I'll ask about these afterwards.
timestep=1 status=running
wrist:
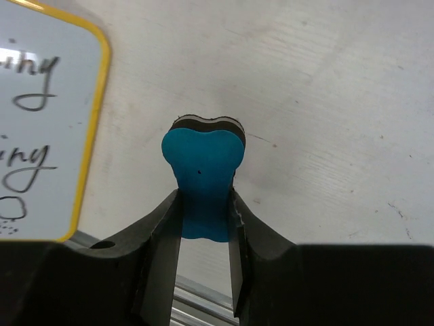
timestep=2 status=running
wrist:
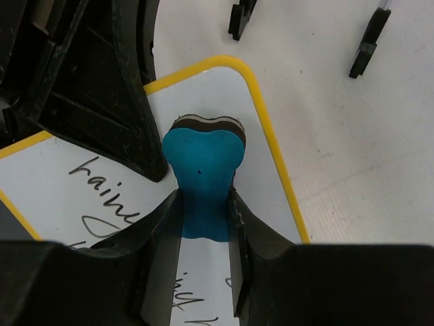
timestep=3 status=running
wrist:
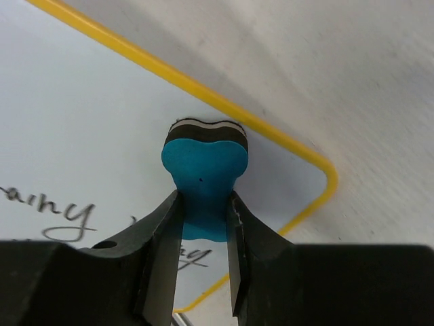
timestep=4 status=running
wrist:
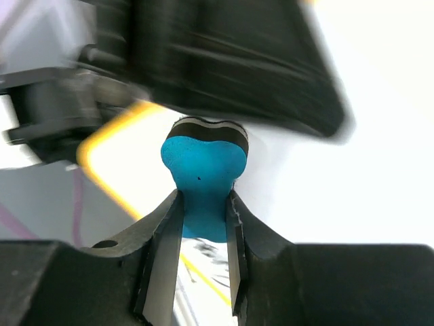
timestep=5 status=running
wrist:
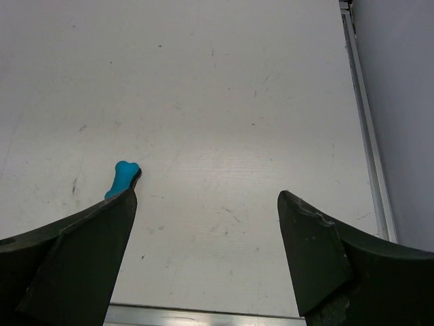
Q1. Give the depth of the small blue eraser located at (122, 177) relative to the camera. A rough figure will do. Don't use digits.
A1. forty-two centimetres

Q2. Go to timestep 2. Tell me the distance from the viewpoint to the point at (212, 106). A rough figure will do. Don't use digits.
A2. sixteen centimetres

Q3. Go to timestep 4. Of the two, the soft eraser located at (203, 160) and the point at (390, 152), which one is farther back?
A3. the point at (390, 152)

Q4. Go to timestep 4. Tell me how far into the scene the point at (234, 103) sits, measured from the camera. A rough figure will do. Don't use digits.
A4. eleven centimetres

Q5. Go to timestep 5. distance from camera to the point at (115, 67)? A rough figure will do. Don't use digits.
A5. fifty-three centimetres

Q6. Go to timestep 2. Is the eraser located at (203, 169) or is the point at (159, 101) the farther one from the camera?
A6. the point at (159, 101)

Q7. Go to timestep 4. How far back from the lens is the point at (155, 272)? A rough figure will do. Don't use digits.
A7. eight centimetres

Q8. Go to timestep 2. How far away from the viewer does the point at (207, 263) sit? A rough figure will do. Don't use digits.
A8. twenty-one centimetres

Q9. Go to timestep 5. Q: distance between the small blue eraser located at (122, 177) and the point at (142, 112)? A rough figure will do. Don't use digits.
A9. fourteen centimetres

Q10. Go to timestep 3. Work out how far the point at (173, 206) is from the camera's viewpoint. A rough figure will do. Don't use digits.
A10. twelve centimetres

